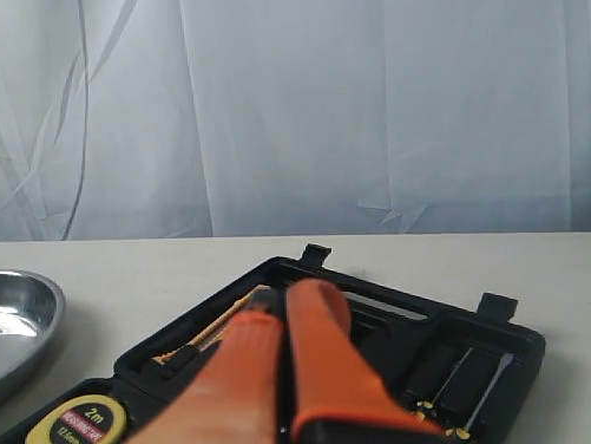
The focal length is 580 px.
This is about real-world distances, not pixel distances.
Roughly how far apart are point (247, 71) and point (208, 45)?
0.057 metres

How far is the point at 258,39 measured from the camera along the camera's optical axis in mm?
698

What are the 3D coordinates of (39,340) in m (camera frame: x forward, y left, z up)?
(0.471, 0.203, -0.093)

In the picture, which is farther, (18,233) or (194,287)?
(18,233)

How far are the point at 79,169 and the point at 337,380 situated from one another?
2.565 feet

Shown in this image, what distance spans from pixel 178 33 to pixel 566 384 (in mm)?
555

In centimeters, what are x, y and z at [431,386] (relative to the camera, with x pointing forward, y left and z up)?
(43.1, -9.7, -11.7)

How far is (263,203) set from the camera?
0.789m

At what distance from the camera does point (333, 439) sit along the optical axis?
69 mm

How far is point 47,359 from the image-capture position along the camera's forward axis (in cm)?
50.5

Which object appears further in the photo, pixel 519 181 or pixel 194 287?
pixel 519 181

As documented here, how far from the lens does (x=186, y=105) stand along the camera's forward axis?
2.437 ft

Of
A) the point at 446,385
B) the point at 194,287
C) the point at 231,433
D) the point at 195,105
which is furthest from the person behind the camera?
the point at 195,105

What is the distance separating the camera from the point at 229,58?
71.1 cm

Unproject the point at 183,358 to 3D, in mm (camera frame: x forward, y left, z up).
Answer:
(461, 87, -105)

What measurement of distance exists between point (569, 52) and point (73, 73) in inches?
23.96

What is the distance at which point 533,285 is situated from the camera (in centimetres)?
56.6

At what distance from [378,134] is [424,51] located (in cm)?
11.5

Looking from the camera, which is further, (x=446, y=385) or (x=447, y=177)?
(x=447, y=177)

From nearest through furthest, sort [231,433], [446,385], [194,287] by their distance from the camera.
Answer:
[231,433], [446,385], [194,287]

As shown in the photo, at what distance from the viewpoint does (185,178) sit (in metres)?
0.787

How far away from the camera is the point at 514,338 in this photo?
46.1cm

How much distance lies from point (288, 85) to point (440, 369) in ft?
1.335
